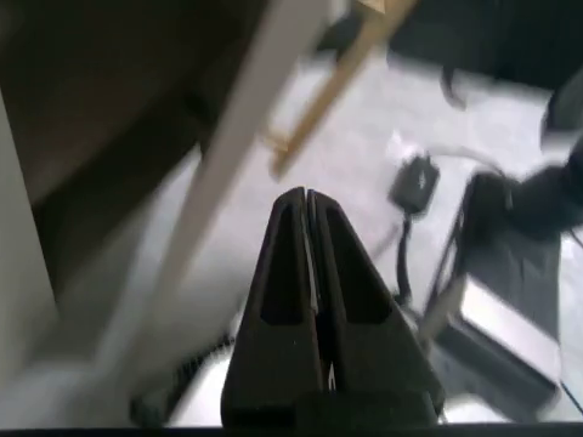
Compute the depth of the point at (113, 288) in camera coordinates. In inches, please. Number only.
Answer: 27.5
Compute the depth of the point at (139, 278) in camera coordinates. In inches, please. Number only.
Answer: 28.6
Compute the depth of the point at (174, 43) in camera coordinates. In inches, please. Number only.
Answer: 19.0
Compute the depth of the point at (47, 148) in camera coordinates. In inches, please. Number only.
Answer: 13.8
Compute the depth of the point at (130, 115) in camera coordinates. In inches, please. Number only.
Answer: 16.2
Compute the depth of the point at (252, 210) in camera coordinates. In inches, please. Number only.
Answer: 36.1
